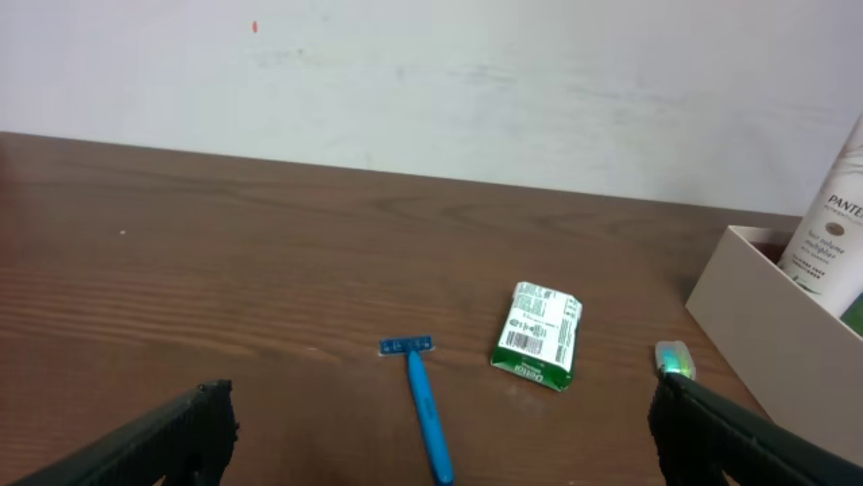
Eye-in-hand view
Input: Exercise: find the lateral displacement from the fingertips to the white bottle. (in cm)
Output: right 27
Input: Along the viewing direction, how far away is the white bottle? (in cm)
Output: 30
